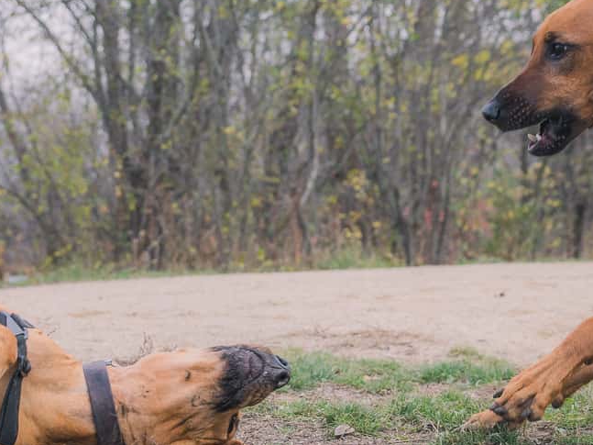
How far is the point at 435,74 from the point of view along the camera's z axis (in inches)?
512

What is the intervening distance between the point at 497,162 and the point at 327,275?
6762mm

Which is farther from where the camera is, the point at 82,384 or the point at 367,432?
the point at 367,432

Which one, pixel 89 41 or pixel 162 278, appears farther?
pixel 89 41

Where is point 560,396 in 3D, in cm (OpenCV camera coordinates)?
(97, 64, 316)

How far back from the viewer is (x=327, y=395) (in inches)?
178

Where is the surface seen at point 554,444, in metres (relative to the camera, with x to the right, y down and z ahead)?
(0.99, 0.85, 3.31)

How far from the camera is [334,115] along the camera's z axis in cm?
1401

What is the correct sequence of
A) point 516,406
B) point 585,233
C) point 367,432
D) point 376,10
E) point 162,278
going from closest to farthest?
1. point 516,406
2. point 367,432
3. point 162,278
4. point 376,10
5. point 585,233

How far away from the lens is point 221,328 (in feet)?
20.6

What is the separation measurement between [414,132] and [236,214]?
9.85 ft

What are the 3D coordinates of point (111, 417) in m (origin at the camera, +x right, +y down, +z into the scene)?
(-0.66, 0.69, 3.11)

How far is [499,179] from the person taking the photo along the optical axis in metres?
14.9

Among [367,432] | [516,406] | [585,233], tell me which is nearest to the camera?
[516,406]

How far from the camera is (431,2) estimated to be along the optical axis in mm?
12490

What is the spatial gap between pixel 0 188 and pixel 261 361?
12304 mm

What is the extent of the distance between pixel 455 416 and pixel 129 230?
10.5m

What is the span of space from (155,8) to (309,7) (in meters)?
2.36

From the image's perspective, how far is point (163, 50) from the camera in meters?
12.8

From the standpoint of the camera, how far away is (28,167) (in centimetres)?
1451

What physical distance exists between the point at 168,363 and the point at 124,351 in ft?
7.93

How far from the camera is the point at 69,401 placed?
3.12m

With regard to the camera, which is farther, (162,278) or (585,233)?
(585,233)
